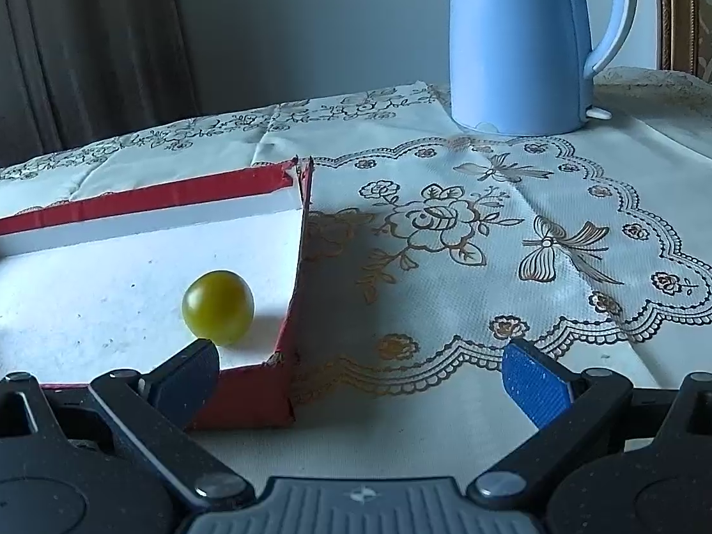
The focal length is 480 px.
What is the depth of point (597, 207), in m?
0.295
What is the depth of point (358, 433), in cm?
17.2
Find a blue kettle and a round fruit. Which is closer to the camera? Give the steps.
Blue kettle: pixel (526, 59), depth ~ 40.3 cm
Round fruit: pixel (218, 307), depth ~ 20.4 cm
Compare the depths: 20.4 < 40.3
Closer to the camera: round fruit
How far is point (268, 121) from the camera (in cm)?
57.2
